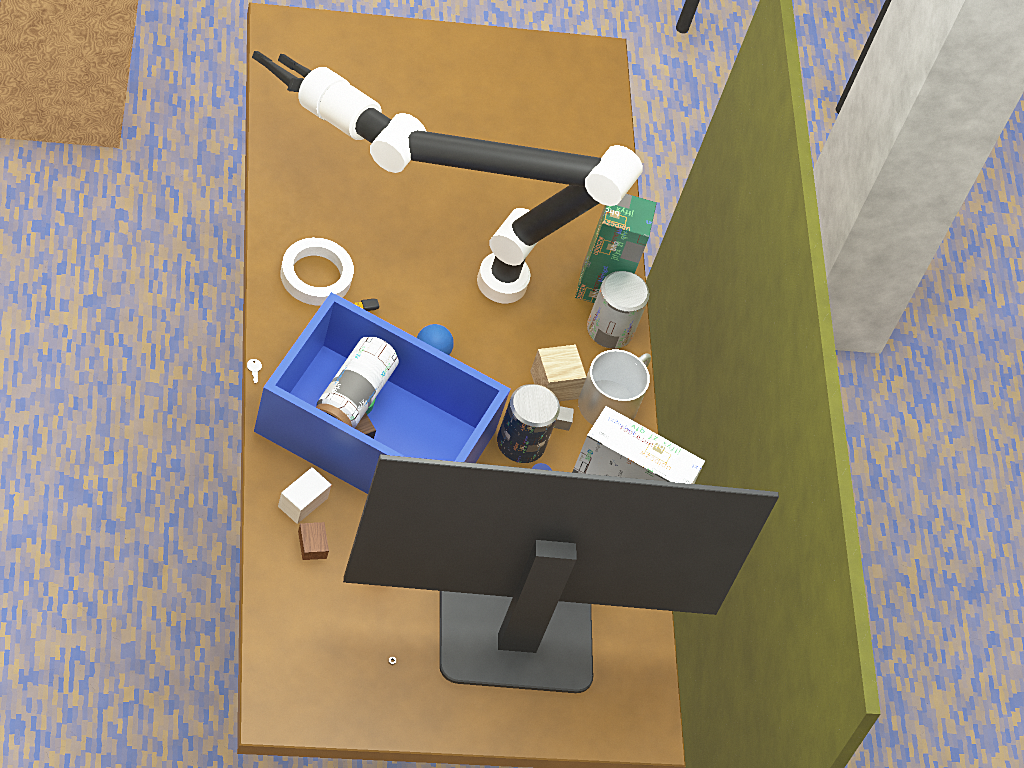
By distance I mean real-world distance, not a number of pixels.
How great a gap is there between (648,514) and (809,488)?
49.3 centimetres

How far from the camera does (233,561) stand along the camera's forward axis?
5047mm

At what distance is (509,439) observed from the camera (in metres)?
4.119

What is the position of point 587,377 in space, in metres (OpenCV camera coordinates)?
(0.112, -0.010, 4.183)

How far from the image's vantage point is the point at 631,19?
233.91 inches

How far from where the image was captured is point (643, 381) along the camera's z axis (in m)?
4.205

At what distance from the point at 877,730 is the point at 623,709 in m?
1.268

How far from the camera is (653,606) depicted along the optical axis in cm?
392.1

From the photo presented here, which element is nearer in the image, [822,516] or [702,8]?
[822,516]

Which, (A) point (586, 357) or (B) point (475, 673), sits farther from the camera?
(A) point (586, 357)

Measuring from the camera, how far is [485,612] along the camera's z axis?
3.996 metres

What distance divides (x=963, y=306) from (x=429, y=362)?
6.231 ft

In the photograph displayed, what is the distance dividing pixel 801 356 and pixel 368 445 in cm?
69.3

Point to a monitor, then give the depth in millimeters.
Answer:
(546, 558), 3752 millimeters

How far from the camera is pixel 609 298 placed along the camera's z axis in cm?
421.6

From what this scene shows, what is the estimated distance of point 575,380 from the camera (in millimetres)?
4189

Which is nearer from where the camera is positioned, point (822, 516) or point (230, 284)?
point (822, 516)

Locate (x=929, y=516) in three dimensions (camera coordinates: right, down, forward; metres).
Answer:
(0.801, 0.254, 5.395)

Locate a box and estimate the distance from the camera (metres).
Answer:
(616,243), 4.213 metres
